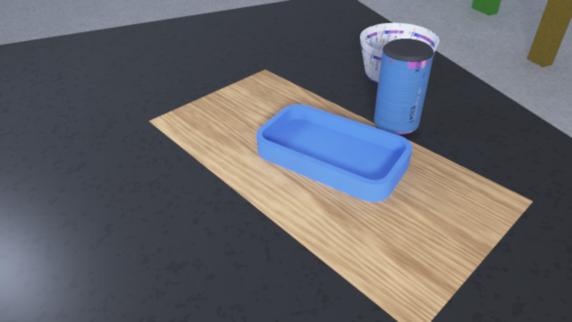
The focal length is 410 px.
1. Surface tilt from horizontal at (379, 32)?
about 79°
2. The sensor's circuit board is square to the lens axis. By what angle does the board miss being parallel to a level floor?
about 51°
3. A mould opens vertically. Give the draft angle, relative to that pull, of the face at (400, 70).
about 0°
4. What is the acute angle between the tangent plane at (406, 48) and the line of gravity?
about 90°
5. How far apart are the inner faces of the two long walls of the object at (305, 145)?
about 0.094 metres
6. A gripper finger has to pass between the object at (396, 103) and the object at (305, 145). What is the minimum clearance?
about 0.031 metres
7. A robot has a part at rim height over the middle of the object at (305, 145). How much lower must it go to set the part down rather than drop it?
about 0.021 metres
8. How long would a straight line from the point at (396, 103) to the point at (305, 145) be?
about 0.137 metres
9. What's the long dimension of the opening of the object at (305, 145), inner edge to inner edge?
about 0.181 metres
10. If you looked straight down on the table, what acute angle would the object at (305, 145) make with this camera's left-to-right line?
about 34°
